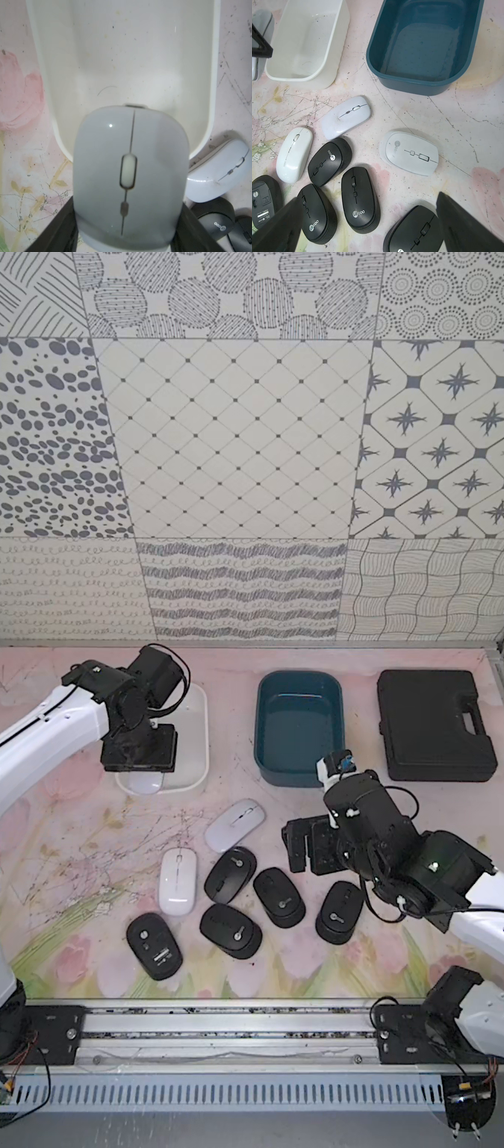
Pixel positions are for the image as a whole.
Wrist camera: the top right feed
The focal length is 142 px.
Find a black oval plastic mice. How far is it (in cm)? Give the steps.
Location: (360, 199)
Endpoints: (342, 204), (376, 196)
Size in pixels = √((376 - 342)² + (204 - 196)²) = 35 px
Actual size ≈ 6.0 cm
Distance from the camera = focal length × actual size / size in pixels = 142 × 6.0 / 35 = 24.3 cm
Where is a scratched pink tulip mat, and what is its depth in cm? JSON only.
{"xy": [474, 139], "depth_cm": 23.4}
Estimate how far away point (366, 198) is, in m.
0.232
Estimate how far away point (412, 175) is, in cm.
24.6
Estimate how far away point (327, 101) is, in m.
0.330
